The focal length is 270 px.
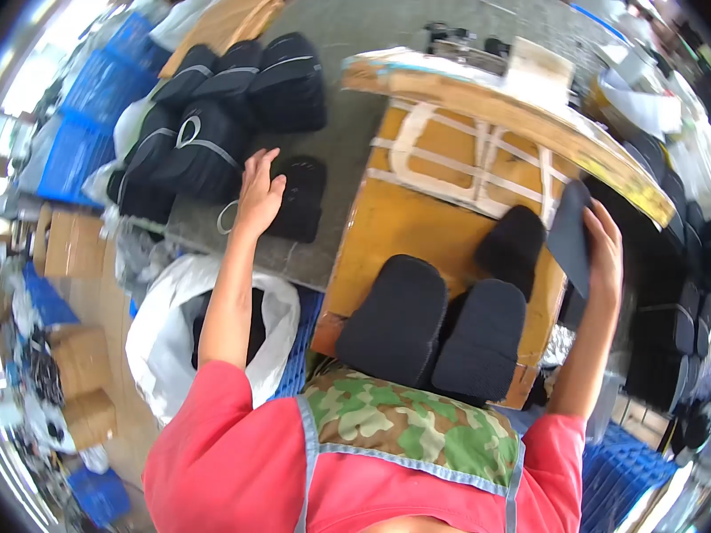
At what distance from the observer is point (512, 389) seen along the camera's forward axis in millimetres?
350

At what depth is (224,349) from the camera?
321 millimetres

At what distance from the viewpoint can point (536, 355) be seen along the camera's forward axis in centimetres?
34.5

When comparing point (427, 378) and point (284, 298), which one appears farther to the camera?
point (284, 298)

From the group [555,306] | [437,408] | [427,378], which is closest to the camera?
[437,408]

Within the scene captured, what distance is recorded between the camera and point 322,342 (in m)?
0.395

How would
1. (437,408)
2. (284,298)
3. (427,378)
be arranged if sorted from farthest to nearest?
(284,298), (427,378), (437,408)

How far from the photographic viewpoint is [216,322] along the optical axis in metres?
0.321

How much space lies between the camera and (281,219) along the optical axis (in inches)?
17.27

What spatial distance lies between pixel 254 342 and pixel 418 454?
49.8 centimetres

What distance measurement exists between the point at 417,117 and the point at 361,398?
1.325ft

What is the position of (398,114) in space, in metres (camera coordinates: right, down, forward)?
(0.068, -0.248, 0.392)

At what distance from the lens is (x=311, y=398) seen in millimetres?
224

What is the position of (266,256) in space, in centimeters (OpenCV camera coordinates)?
(-15.0, -1.8, 44.6)

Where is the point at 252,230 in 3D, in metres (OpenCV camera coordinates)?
(-0.138, -0.049, 0.347)

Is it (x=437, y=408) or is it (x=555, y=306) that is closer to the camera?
(x=437, y=408)

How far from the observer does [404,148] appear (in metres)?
0.389

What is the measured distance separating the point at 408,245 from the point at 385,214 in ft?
0.183

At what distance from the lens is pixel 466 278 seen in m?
0.371

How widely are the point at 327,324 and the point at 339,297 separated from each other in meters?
0.045

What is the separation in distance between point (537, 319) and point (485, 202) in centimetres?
19.7

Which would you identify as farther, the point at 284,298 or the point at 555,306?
the point at 284,298

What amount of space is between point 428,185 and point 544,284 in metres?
0.236
